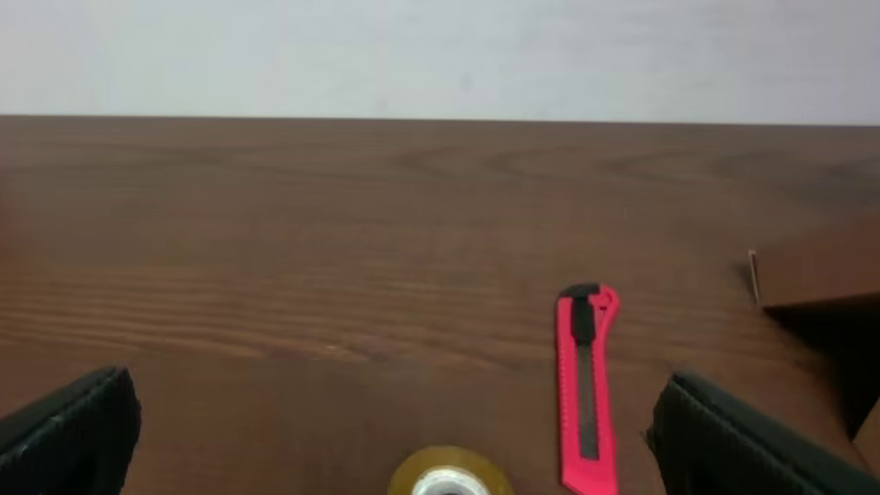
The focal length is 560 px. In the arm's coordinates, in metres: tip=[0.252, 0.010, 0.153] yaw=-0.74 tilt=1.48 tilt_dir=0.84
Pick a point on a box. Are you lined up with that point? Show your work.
Box: at (846, 277)
Where the gripper would land, going straight down: below the picture
Error right in the picture ≈ 0.226 m
Error up in the picture ≈ 0.155 m
Picture right, in the arm's axes = (cos(yaw), sin(yaw)) = (cos(-0.74), sin(-0.74)) = (0.738, -0.674)
Picture up, in the arm's axes = (-sin(yaw), cos(yaw)) = (0.674, 0.738)
Move = error right × picture right + error up × picture up = 0.226 × (0.738, -0.674) + 0.155 × (0.674, 0.738) = (0.271, -0.038) m
Goal = tip + move = (0.252, 0.010) + (0.271, -0.038) = (0.523, -0.028) m
Length of the move = √(0.271² + (-0.038)²) = 0.274 m
Lined up (within 0.02 m)? 0.274 ≥ 0.02, so no
